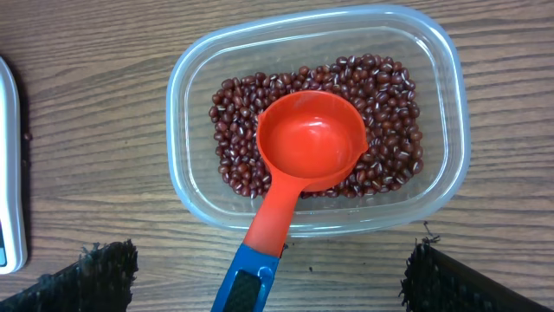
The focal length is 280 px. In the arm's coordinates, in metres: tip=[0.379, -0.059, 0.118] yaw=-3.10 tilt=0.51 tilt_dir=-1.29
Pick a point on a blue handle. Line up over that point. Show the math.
Blue handle: pixel (253, 269)
Where the gripper would land: (286, 231)
Gap right in the picture ≈ -0.016 m
Gap up in the picture ≈ -0.016 m
Picture right, in the arm's axes = (cos(yaw), sin(yaw)) = (cos(-3.10), sin(-3.10)) = (-0.999, -0.042)
Picture up, in the arm's axes = (-sin(yaw), cos(yaw)) = (0.042, -0.999)
Move = gap right × picture right + gap up × picture up = -0.016 × (-0.999, -0.042) + (-0.016) × (0.042, -0.999) = (0.015, 0.017) m
New position = tip + move = (0.379, -0.059) + (0.015, 0.017) = (0.394, -0.042) m
Distance to move = √(0.015² + 0.017²) = 0.023 m
Already lined up (within 0.02 m)? 0.023 ≥ 0.02, so no
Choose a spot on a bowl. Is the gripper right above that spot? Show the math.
Bowl: pixel (272, 44)
Where the gripper would land: (286, 231)
Gap right in the picture ≈ -0.011 m
Gap up in the picture ≈ 0.104 m
Picture right, in the arm's axes = (cos(yaw), sin(yaw)) = (cos(-3.10), sin(-3.10)) = (-0.999, -0.042)
Picture up, in the arm's axes = (-sin(yaw), cos(yaw)) = (0.042, -0.999)
Move = gap right × picture right + gap up × picture up = -0.011 × (-0.999, -0.042) + 0.104 × (0.042, -0.999) = (0.015, -0.103) m
New position = tip + move = (0.379, -0.059) + (0.015, -0.103) = (0.394, -0.162) m
Distance to move = √(0.015² + (-0.103)²) = 0.104 m
Lined up (within 0.02 m)? 0.104 ≥ 0.02, so no
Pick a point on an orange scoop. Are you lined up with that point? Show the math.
Orange scoop: pixel (310, 134)
Where the gripper would land: (286, 231)
Gap right in the picture ≈ 0.011 m
Gap up in the picture ≈ 0.054 m
Picture right, in the arm's axes = (cos(yaw), sin(yaw)) = (cos(-3.10), sin(-3.10)) = (-0.999, -0.042)
Picture up, in the arm's axes = (-sin(yaw), cos(yaw)) = (0.042, -0.999)
Move = gap right × picture right + gap up × picture up = 0.011 × (-0.999, -0.042) + 0.054 × (0.042, -0.999) = (-0.009, -0.054) m
New position = tip + move = (0.379, -0.059) + (-0.009, -0.054) = (0.370, -0.113) m
Distance to move = √((-0.009)² + (-0.054)²) = 0.055 m
Lined up (within 0.02 m)? 0.055 ≥ 0.02, so no
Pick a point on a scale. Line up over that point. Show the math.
Scale: pixel (12, 230)
Where the gripper would land: (286, 231)
Gap right in the picture ≈ -0.244 m
Gap up in the picture ≈ -0.021 m
Picture right, in the arm's axes = (cos(yaw), sin(yaw)) = (cos(-3.10), sin(-3.10)) = (-0.999, -0.042)
Picture up, in the arm's axes = (-sin(yaw), cos(yaw)) = (0.042, -0.999)
Move = gap right × picture right + gap up × picture up = -0.244 × (-0.999, -0.042) + (-0.021) × (0.042, -0.999) = (0.243, 0.031) m
New position = tip + move = (0.379, -0.059) + (0.243, 0.031) = (0.622, -0.028) m
Distance to move = √(0.243² + 0.031²) = 0.245 m
Already lined up (within 0.02 m)? 0.245 ≥ 0.02, so no
